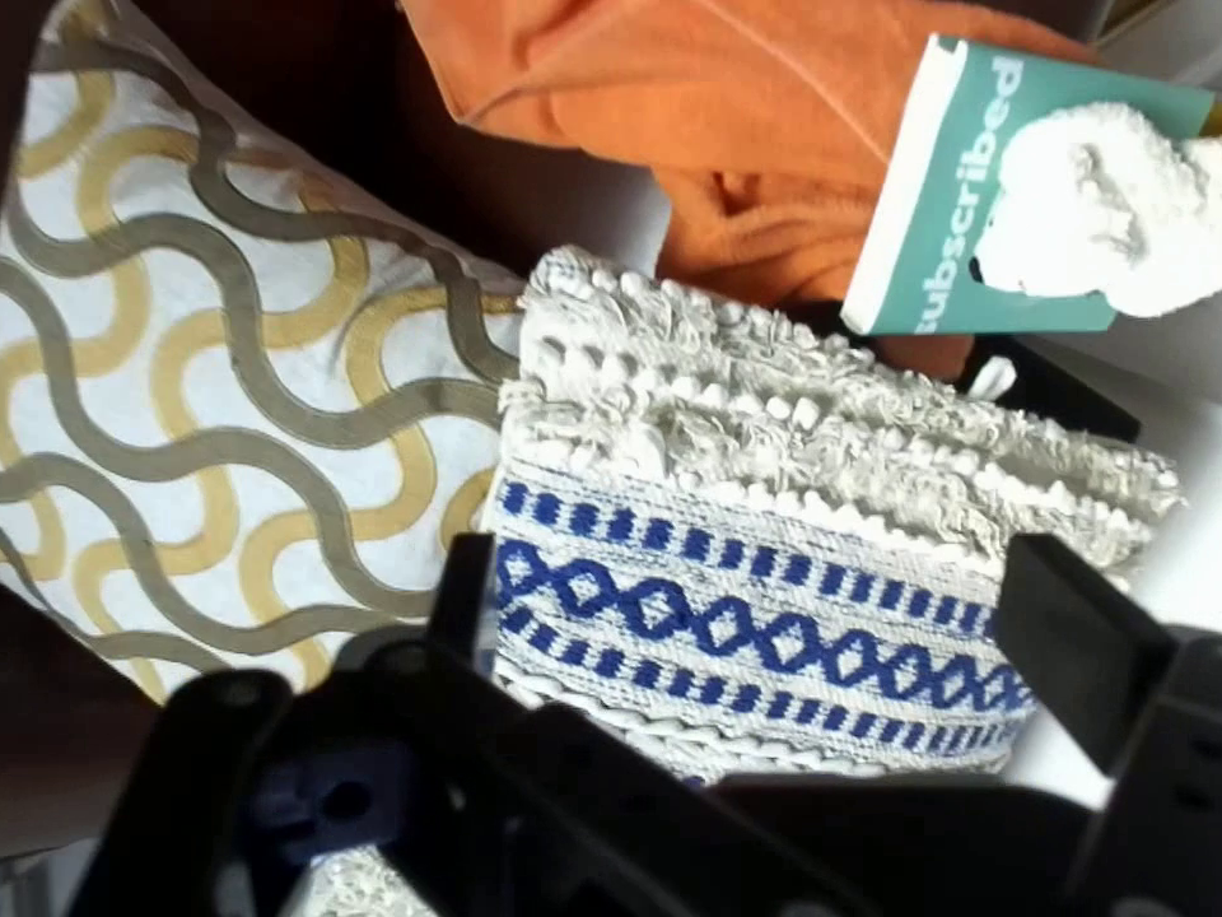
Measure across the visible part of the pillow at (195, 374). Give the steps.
Physical size: about 35.2 cm
Edge pixels: (33, 604), (336, 176)
Apparent size = sqrt((336 - 33)^2 + (604 - 176)^2) = 524 px
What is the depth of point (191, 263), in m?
0.536
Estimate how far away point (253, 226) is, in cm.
54.0
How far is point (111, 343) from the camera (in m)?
0.546
